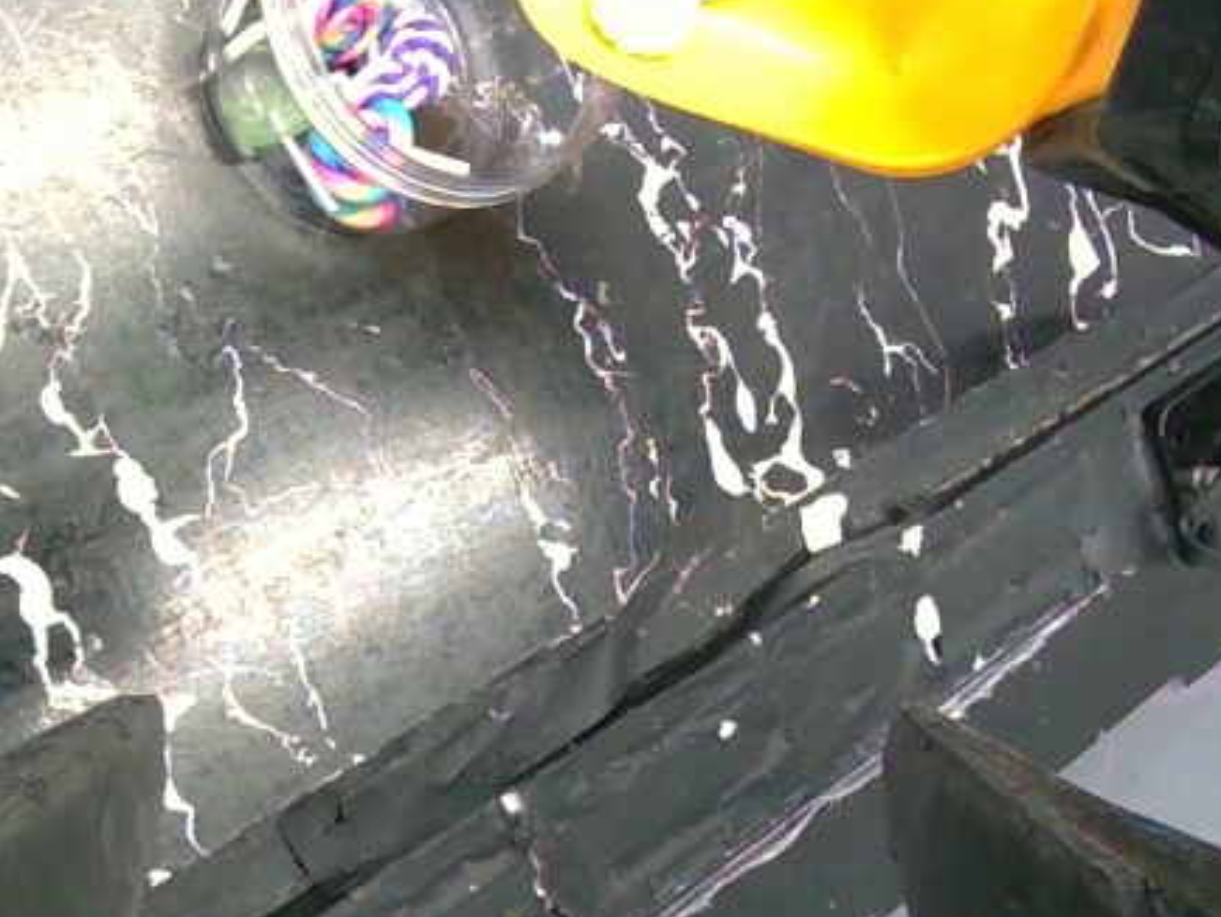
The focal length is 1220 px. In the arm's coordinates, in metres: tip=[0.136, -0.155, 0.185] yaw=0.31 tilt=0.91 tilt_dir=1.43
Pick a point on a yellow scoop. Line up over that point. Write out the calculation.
Yellow scoop: at (879, 29)
Going straight down, the gripper lands at: (181, 602)
Error right in the image ≈ 0.119 m
Error up in the image ≈ 0.123 m
Image right, in the arm's axes = (cos(yaw), sin(yaw)) = (cos(0.31), sin(0.31)) = (0.952, 0.305)
Image up, in the arm's axes = (-sin(yaw), cos(yaw)) = (-0.305, 0.952)
Move = error right · image right + error up · image up = 0.119 · (0.952, 0.305) + 0.123 · (-0.305, 0.952) = (0.076, 0.153) m
Goal = tip + move = (0.136, -0.155) + (0.076, 0.153) = (0.212, -0.002) m
Distance to move = √(0.076² + 0.153²) = 0.171 m
Already lined up (within 0.02 m)? 0.171 ≥ 0.02, so no
